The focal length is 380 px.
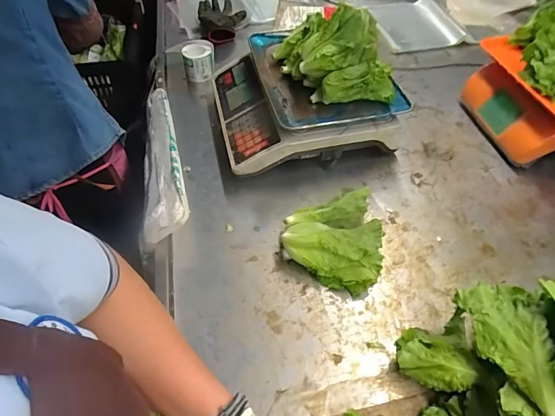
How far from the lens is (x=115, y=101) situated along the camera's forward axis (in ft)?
3.45

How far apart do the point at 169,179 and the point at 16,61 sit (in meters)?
0.30

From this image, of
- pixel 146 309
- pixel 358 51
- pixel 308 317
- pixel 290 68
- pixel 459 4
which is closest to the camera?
pixel 146 309

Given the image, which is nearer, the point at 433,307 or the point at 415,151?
the point at 433,307

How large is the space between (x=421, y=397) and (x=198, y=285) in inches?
13.04

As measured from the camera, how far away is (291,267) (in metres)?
0.58

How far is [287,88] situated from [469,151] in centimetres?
37.6

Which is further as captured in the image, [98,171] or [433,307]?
[98,171]

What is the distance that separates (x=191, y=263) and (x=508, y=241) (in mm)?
508

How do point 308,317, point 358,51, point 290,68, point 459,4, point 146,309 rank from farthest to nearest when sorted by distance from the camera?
point 459,4 > point 290,68 > point 358,51 > point 308,317 > point 146,309

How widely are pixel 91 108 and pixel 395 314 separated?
62.7 centimetres

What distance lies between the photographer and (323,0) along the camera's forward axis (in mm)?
1172

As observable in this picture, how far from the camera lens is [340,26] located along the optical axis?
24.59 inches

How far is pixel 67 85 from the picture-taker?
644mm

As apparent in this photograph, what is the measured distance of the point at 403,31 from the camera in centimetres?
121.1

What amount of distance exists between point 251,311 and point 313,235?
0.465 ft

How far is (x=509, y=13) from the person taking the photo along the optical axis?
1081 millimetres

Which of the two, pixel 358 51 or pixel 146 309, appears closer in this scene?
pixel 146 309

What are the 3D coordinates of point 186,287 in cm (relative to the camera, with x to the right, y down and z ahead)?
(-13.6, 11.9, 55.7)

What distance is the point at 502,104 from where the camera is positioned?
28.71 inches

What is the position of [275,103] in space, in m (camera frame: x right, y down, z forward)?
(-0.004, -0.186, 0.672)

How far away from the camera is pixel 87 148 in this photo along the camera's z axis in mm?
657

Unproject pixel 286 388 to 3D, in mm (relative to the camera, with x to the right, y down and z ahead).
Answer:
(11, 227, 472)
